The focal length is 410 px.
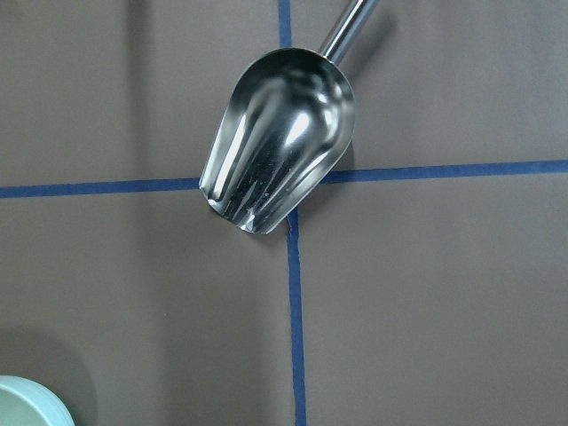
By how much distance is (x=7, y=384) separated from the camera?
30.9 centimetres

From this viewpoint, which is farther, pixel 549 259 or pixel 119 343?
pixel 119 343

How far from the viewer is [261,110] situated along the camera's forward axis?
12.65 inches

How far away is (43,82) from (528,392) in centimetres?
48.8

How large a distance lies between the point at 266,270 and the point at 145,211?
117mm

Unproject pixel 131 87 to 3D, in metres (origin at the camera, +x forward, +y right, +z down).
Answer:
(0.357, -0.133, -0.108)

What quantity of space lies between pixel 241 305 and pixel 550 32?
0.341 metres

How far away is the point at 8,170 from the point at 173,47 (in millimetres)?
183

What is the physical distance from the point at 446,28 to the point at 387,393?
0.306m

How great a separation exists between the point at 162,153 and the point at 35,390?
214 mm

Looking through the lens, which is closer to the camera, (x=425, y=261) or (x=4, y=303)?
(x=425, y=261)

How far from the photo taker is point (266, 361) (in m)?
0.346

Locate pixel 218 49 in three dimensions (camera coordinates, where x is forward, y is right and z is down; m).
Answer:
(0.353, -0.057, -0.140)

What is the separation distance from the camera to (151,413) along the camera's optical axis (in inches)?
13.83

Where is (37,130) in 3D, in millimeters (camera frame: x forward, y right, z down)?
(362, -219, -71)

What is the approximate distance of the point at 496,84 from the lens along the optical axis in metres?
0.336

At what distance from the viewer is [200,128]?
1.157 ft

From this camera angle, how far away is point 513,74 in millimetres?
336

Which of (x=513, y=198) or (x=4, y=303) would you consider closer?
(x=513, y=198)

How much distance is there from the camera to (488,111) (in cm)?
33.7

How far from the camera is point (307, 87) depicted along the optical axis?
0.316m
